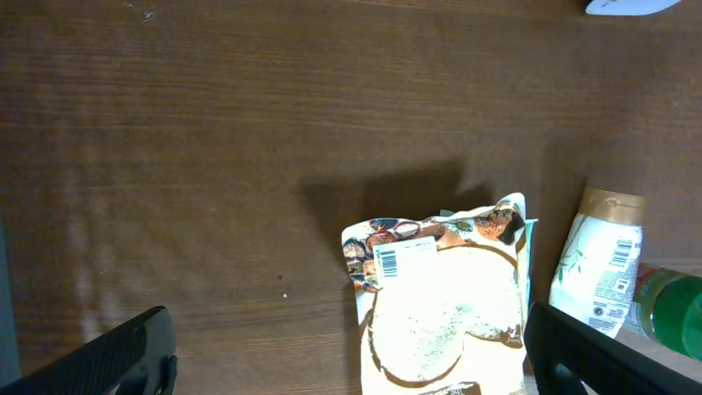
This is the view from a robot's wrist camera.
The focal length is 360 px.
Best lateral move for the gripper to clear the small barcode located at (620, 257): left.
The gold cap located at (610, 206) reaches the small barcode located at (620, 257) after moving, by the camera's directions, 0.9 cm right, 4.4 cm down and 0.0 cm forward.
